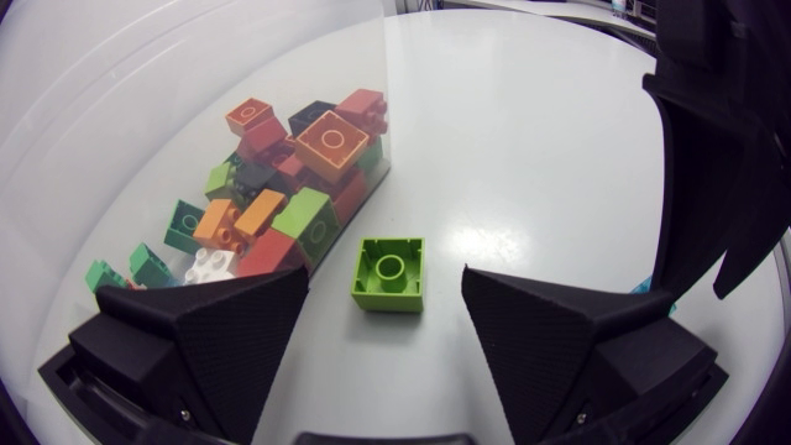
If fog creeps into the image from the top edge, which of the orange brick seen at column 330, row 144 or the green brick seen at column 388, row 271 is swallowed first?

the orange brick

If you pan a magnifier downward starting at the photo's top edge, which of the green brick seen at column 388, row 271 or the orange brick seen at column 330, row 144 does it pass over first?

the orange brick

